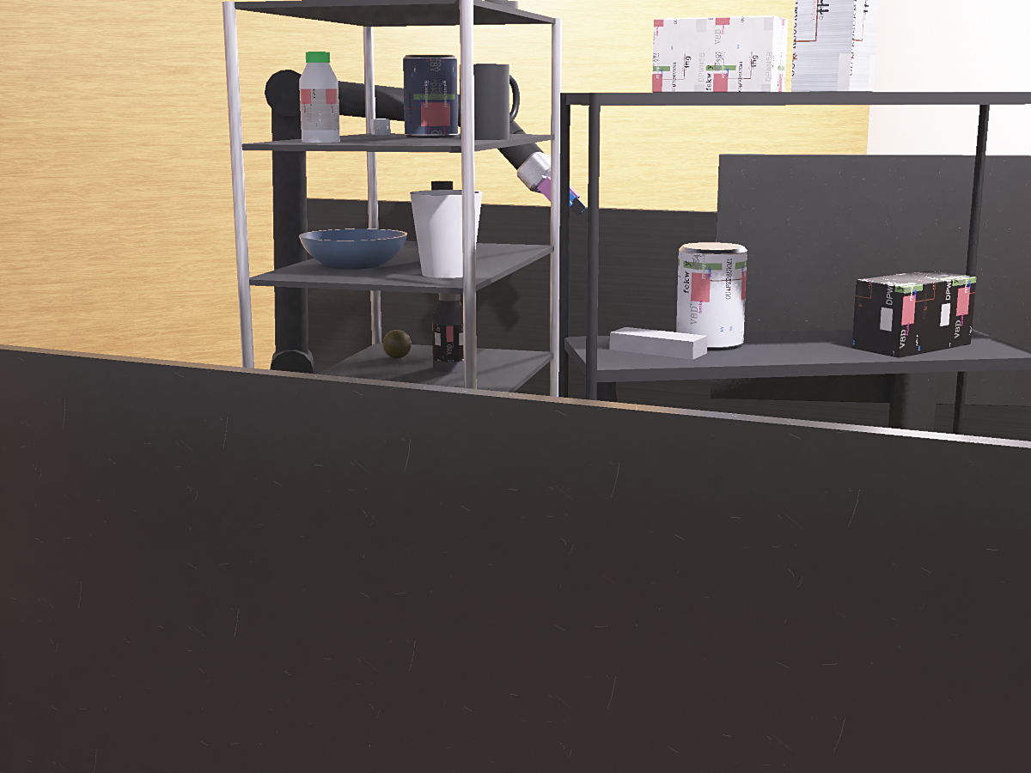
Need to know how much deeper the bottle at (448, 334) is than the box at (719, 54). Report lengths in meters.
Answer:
~0.50 metres
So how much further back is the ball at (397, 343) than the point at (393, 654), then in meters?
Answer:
~0.58 metres
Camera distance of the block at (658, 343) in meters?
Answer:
~1.31 metres
